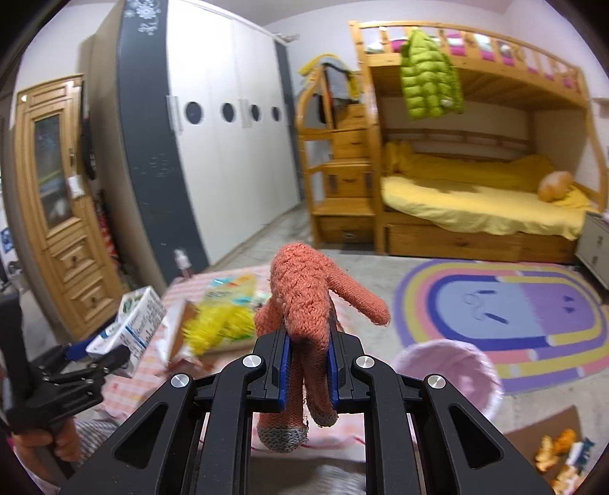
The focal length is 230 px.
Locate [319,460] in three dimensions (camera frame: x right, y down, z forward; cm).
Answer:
(1.3, 24.0, 20.2)

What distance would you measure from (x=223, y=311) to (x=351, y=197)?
153.5 cm

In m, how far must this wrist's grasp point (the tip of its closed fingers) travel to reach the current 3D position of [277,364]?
0.05

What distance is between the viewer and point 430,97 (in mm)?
919

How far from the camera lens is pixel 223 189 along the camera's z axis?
5.193 ft

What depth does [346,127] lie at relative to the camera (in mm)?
2060

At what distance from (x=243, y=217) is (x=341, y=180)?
825mm

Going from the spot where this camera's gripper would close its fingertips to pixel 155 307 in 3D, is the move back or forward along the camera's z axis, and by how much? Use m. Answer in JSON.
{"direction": "forward", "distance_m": 0.095}

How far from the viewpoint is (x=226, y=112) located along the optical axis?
4.813 feet

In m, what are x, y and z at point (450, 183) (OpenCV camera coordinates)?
(1.151, -0.608, 1.575)

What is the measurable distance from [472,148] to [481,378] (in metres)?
2.60

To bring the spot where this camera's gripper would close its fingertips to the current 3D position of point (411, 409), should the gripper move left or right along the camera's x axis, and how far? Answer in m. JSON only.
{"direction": "right", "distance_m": 0.034}

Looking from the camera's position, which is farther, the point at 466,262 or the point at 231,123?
the point at 231,123

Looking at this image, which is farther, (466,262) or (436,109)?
(466,262)

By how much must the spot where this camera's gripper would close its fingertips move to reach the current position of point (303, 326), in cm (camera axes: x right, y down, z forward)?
(-0.3, -1.0, -3.8)

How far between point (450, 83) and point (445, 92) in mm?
87

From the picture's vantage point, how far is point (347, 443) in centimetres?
20.8

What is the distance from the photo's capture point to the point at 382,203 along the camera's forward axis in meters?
1.30

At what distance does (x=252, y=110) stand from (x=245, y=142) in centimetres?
34.5

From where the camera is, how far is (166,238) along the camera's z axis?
1179mm

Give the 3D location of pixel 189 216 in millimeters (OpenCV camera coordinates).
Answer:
(-743, -265, 1325)

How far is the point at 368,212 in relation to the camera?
141.2 centimetres

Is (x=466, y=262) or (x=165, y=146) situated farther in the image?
(x=466, y=262)

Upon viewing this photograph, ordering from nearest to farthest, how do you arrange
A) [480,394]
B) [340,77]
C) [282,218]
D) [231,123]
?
[480,394]
[231,123]
[340,77]
[282,218]

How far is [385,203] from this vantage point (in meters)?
1.28

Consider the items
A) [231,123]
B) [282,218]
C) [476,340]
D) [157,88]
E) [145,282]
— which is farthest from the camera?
[282,218]

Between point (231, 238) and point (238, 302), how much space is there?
4.776 ft
